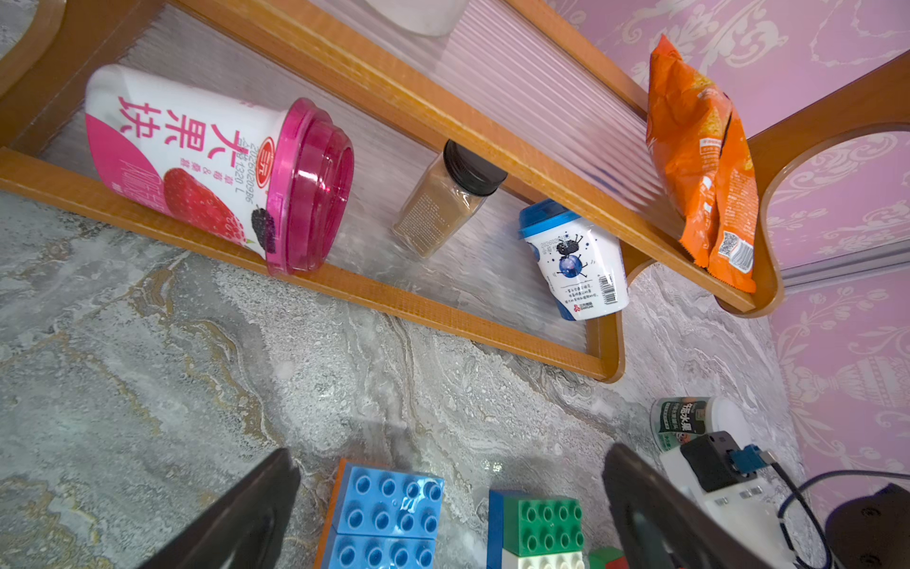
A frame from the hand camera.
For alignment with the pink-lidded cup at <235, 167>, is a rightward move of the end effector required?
No
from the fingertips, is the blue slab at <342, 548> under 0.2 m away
Yes
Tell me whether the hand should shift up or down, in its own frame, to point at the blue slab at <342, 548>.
For pointing at the blue slab at <342, 548>, the required vertical shift in the end effector's frame is down.
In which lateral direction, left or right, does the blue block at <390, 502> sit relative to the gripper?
Pretty sure it's left.
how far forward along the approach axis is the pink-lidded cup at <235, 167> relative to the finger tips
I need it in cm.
About 10.4 cm, forward only.
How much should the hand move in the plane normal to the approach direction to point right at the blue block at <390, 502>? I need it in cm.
In the gripper's own frame, pointing the fingers straight at the blue block at <390, 502> calls for a shift of 3.7 cm left and 11.3 cm down.
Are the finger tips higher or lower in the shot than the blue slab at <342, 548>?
The finger tips are higher in the shot.
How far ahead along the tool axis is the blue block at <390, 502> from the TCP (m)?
0.054 m forward.
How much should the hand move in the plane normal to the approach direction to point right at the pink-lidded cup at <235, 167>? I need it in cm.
The gripper should go 10.8 cm left and 6.3 cm up.
